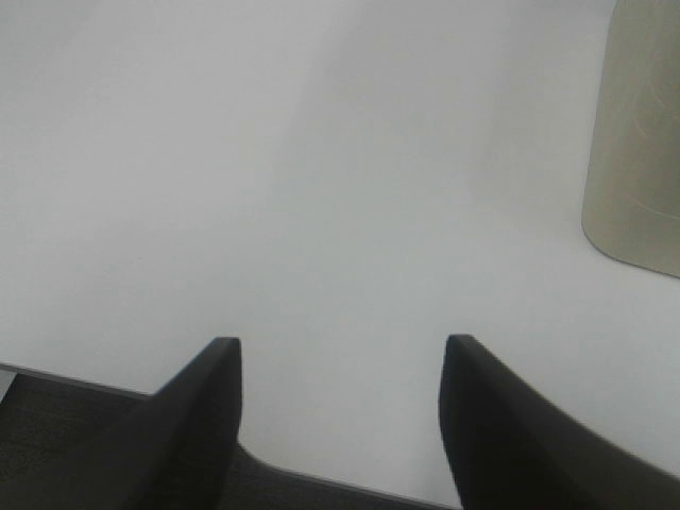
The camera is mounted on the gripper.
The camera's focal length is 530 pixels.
distance from camera to the spot at pixel (648, 162)? The distance between the lens and the spot at pixel (648, 162) is 12.0 inches.
Which is the closer of the two, the spot at pixel (135, 158) or the spot at pixel (461, 48)? Of the spot at pixel (135, 158) and the spot at pixel (461, 48), the one in front from the camera's view is the spot at pixel (135, 158).
Depth-wise, the spot at pixel (624, 69) or the spot at pixel (488, 438): which comes first? Looking at the spot at pixel (624, 69) and the spot at pixel (488, 438), the camera sits closer to the spot at pixel (488, 438).
The spot at pixel (419, 366) is how far from the camera? The camera's distance to the spot at pixel (419, 366) comes out to 13.5 inches.
Tell me how far it is between the spot at pixel (461, 48) and the spot at pixel (624, 69). As the crow flies, the spot at pixel (461, 48) to the spot at pixel (624, 69) is 6.2 inches.
how far away is the spot at pixel (96, 152) from the camera in this shot The camera's distance to the spot at pixel (96, 152) comes out to 17.2 inches.
